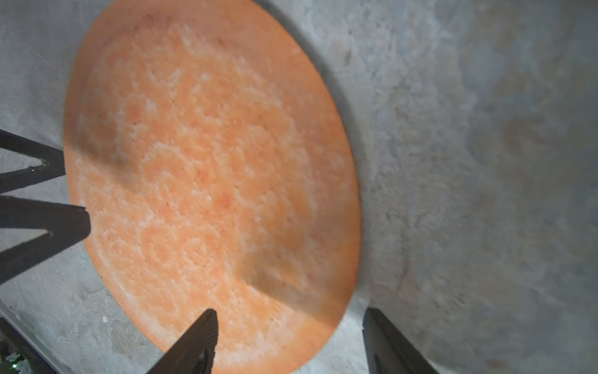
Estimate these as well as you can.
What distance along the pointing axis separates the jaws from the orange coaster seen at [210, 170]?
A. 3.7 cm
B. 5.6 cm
A

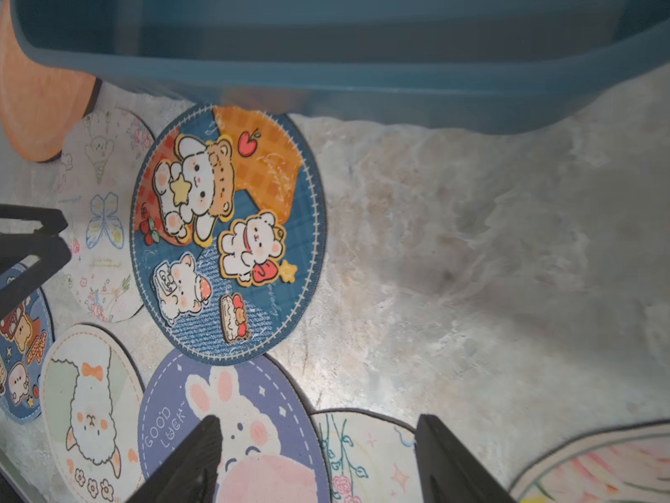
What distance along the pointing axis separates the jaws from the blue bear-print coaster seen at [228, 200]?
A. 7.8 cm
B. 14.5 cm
B

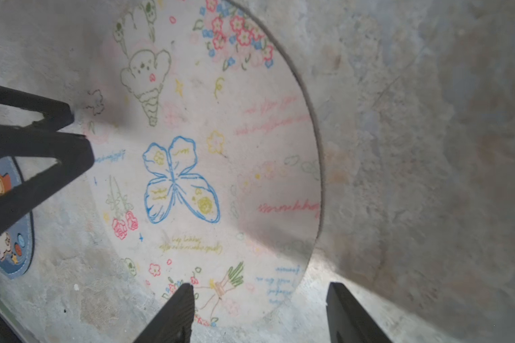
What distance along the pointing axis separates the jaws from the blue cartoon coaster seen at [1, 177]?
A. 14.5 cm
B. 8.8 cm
A

